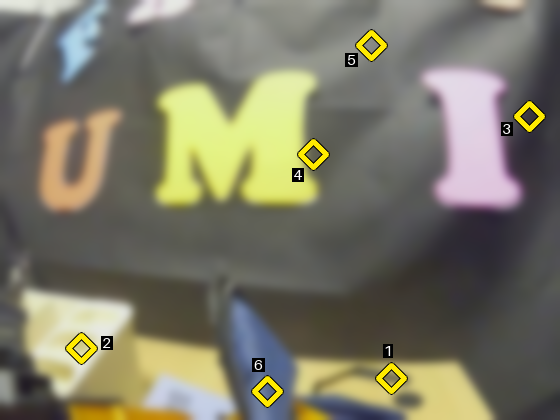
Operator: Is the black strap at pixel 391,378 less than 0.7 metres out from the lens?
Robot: Yes.
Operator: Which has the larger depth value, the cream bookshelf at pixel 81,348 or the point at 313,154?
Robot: point at 313,154
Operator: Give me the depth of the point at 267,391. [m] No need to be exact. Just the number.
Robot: 0.11
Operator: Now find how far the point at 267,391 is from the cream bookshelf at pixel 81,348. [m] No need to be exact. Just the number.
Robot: 0.40
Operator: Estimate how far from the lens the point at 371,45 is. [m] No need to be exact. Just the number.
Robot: 0.61
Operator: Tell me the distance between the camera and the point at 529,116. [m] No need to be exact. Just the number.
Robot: 0.49
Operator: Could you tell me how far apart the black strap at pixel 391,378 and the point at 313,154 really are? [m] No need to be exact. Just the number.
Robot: 0.51
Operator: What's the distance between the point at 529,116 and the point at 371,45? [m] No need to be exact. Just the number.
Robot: 0.35
